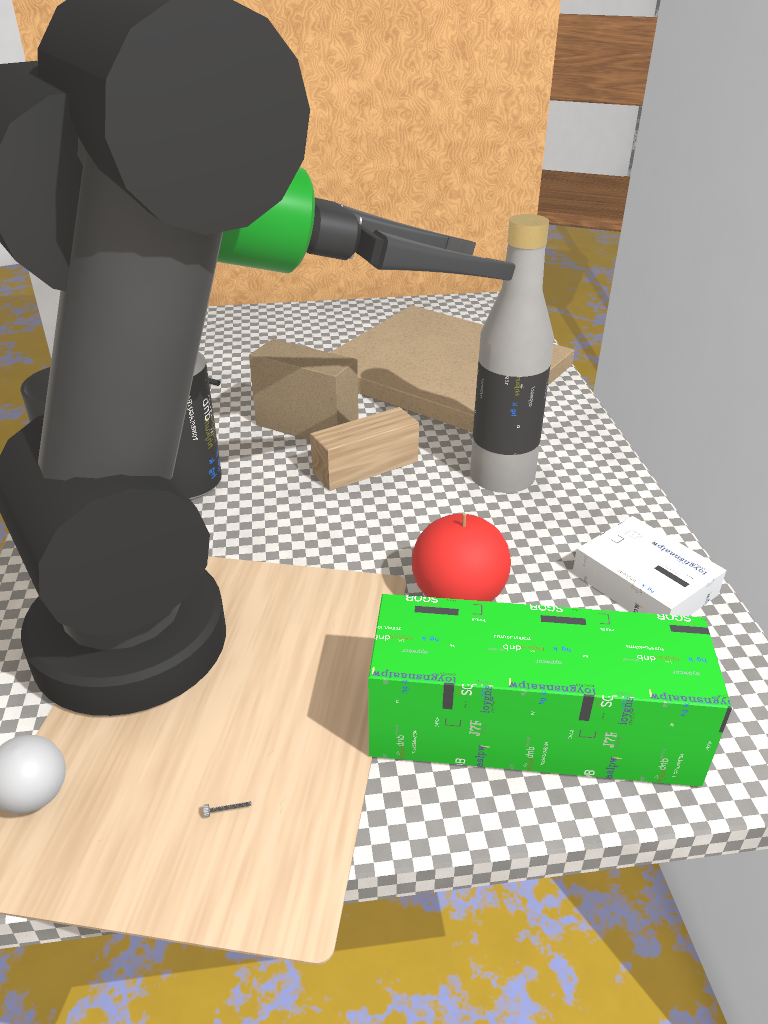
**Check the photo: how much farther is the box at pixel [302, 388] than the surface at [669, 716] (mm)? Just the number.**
319

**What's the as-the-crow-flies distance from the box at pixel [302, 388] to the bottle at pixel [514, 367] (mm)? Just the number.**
213

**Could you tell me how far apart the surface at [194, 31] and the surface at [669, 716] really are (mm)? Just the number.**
412

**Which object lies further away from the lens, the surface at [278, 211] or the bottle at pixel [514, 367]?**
bottle at pixel [514, 367]

